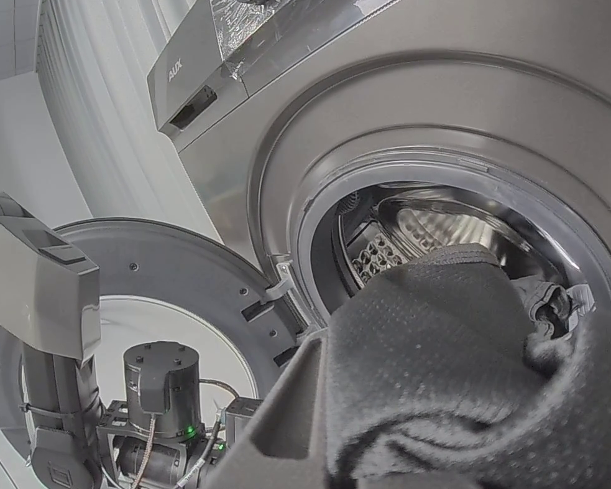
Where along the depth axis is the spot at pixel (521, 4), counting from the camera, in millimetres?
110 mm or so.
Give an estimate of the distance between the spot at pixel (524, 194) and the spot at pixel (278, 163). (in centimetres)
Around 22.4 cm.
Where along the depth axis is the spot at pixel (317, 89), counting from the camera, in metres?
About 0.228 m.
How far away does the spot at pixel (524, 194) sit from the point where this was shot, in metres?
Depth: 0.175 m.
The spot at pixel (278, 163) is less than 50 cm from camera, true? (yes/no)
Yes
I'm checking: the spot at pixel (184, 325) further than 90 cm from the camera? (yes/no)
No
